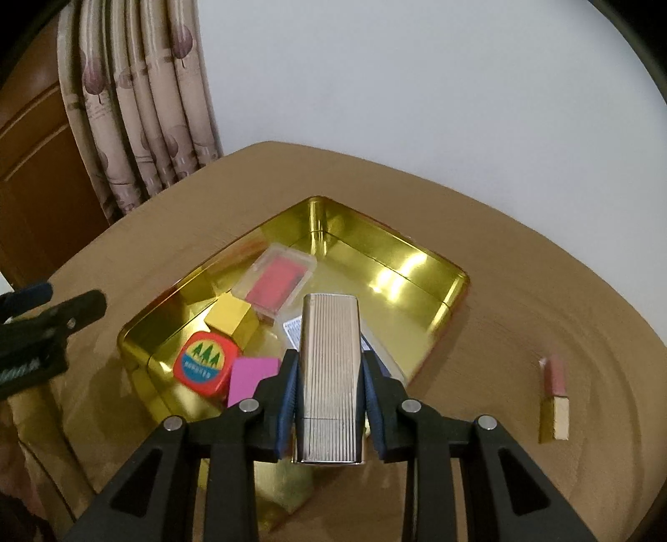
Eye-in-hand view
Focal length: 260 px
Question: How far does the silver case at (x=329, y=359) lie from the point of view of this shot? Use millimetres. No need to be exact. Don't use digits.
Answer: one hundred five millimetres

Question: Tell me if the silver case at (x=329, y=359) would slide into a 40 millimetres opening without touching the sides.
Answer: yes

